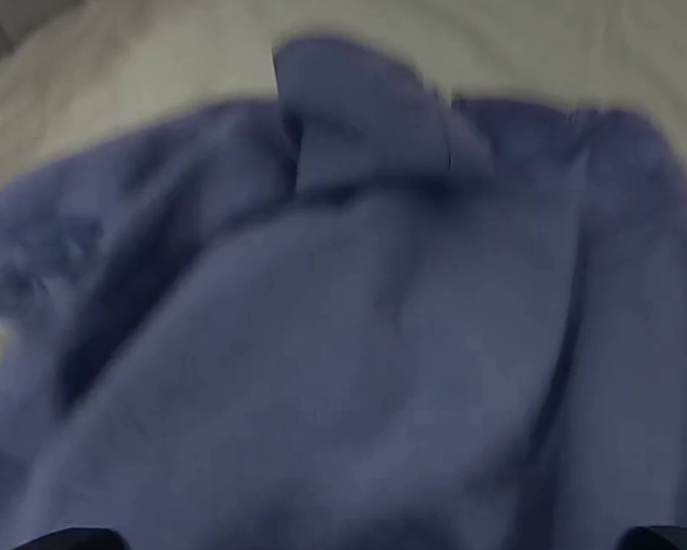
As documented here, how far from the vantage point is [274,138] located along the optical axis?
0.183m

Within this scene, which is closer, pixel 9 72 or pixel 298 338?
pixel 298 338

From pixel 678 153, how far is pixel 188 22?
13.45 inches

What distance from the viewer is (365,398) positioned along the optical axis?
13.0 cm

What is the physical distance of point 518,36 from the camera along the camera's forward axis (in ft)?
0.876

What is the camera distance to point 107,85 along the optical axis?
0.967 ft

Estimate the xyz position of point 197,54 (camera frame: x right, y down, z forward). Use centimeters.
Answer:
(-9.9, -14.9, 29.6)

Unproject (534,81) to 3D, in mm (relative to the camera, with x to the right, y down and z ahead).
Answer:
(103, -107, 238)

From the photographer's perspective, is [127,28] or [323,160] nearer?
[323,160]

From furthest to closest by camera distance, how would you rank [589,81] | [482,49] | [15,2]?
[15,2] → [482,49] → [589,81]

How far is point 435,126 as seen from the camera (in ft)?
0.545

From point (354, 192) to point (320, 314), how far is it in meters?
0.049

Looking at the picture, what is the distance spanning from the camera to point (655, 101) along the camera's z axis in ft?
0.728

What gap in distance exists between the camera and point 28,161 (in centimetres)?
26.1

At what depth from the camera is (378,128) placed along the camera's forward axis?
16.8 centimetres

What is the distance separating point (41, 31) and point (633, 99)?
0.530m

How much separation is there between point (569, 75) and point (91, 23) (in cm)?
40.7

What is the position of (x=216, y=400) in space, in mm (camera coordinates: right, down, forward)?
(-38, 36, 136)

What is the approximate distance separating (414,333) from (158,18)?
0.355 metres

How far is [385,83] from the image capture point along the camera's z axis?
0.169m

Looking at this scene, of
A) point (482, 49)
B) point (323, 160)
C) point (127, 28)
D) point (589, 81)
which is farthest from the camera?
point (127, 28)

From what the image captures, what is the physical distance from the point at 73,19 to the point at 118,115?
0.247 metres

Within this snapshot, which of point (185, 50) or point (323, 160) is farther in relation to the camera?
point (185, 50)
